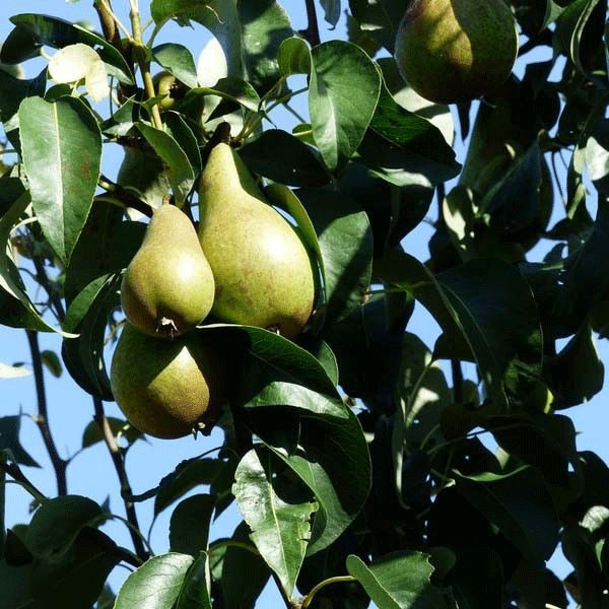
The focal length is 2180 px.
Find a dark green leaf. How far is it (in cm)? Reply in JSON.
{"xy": [60, 166], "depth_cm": 108.7}
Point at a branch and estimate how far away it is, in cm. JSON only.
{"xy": [44, 412], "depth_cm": 149.9}
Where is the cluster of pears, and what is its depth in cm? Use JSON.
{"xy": [199, 287], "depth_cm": 106.6}
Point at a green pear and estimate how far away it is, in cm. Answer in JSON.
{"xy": [251, 251], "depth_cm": 109.3}
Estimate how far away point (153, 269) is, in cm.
107.0
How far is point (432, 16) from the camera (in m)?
1.252
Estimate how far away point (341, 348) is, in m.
1.311
